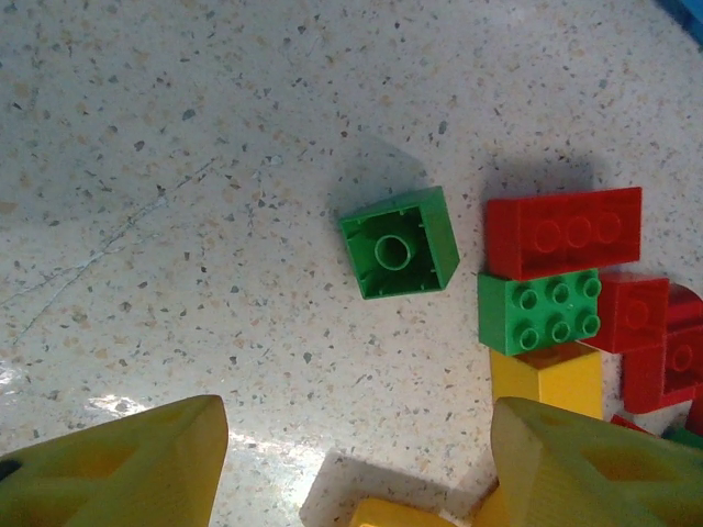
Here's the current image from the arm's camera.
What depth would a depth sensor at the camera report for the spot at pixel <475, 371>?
Depth: 192 mm.
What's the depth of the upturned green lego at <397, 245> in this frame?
159 mm or so.
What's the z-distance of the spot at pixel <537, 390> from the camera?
Roughly 166 mm from the viewpoint.
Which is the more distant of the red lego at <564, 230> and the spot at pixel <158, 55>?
The red lego at <564, 230>, I'd say.
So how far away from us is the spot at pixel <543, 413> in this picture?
Depth: 79 mm.
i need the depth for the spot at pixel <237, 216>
The camera is 150 mm from the spot at pixel <237, 216>.
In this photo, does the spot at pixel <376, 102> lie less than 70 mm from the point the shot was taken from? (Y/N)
N.
